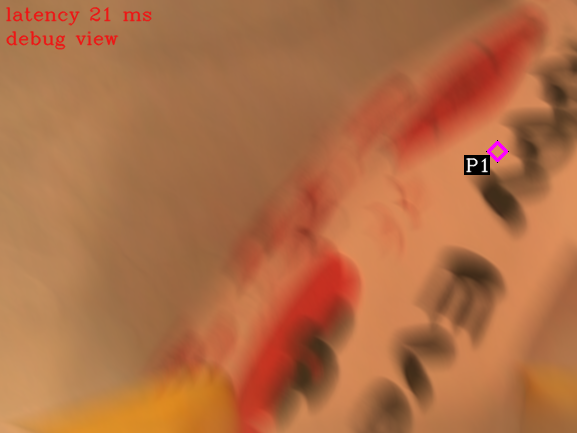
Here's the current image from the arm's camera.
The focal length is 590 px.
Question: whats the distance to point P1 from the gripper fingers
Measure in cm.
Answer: approx 5.3 centimeters

